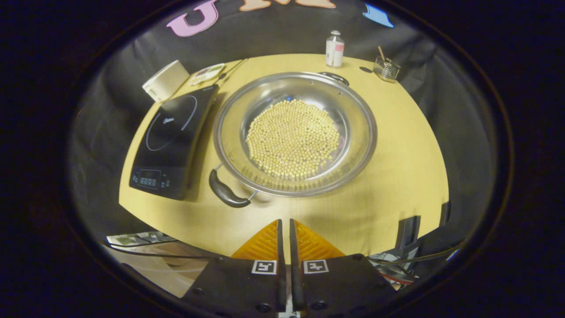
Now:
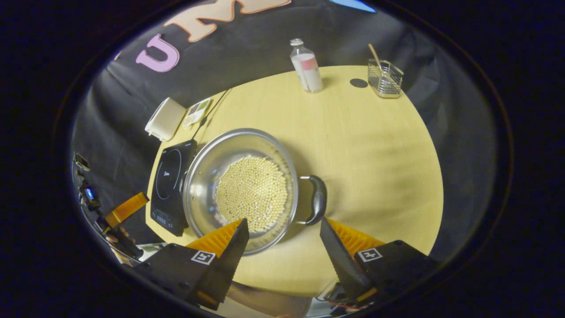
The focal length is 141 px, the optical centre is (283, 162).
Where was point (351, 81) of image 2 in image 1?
[360, 67]
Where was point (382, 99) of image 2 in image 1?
[384, 81]
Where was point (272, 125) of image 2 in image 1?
hidden
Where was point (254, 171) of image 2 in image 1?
[298, 108]
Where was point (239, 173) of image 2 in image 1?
[281, 110]
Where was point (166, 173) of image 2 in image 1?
[167, 119]
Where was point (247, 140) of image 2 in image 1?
[297, 81]
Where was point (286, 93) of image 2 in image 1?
[310, 66]
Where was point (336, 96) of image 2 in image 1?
[351, 73]
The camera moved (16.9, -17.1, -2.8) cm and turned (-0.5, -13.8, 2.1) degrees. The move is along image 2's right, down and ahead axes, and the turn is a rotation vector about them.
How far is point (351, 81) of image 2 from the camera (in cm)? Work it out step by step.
Match in image 1: (360, 67)
Lens distortion: too large to triangulate
Depth ≈ 32.3 cm
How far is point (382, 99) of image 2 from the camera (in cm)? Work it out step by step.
Match in image 1: (384, 81)
Lens distortion: too large to triangulate
Depth ≈ 27.0 cm
